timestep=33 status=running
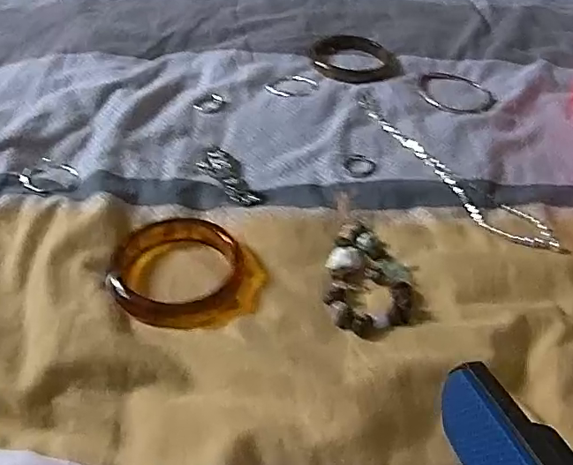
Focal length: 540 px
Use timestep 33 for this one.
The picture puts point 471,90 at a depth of 17.5 inches.
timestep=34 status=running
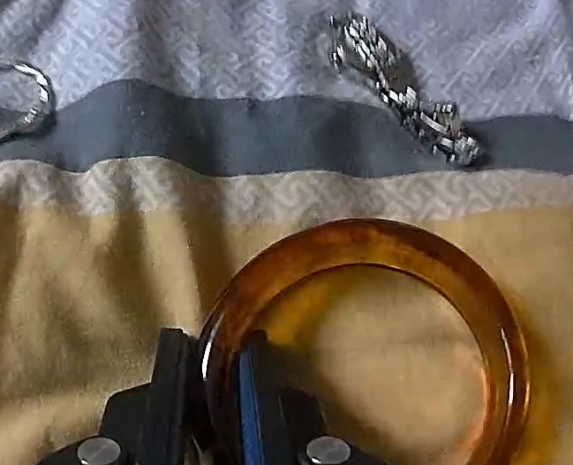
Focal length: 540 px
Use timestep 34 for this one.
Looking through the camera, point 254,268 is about 4.6 inches away.
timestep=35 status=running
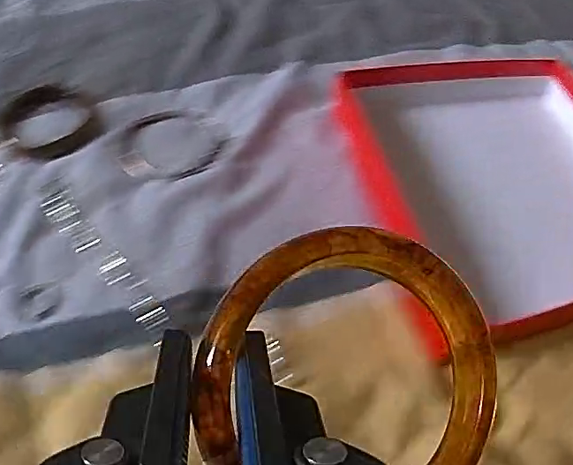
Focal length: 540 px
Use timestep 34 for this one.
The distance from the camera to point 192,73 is 5.8 inches.
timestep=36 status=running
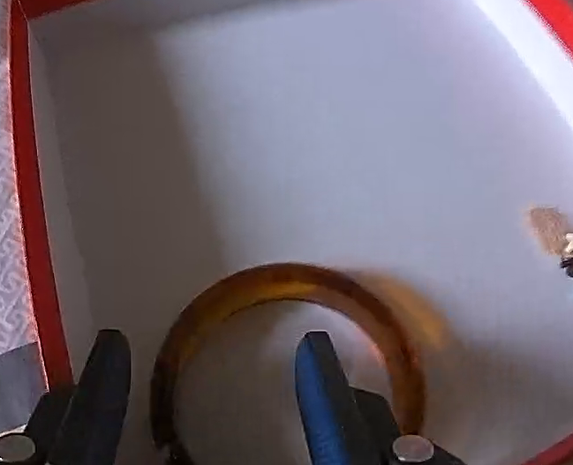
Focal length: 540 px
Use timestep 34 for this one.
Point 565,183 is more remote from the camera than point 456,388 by 1.3 inches.
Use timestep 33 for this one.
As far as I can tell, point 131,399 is 9.6 inches from the camera.
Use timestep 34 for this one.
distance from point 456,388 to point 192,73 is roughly 4.3 inches
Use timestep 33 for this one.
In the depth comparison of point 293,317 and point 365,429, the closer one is point 365,429.
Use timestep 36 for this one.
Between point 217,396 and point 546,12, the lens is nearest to point 217,396.
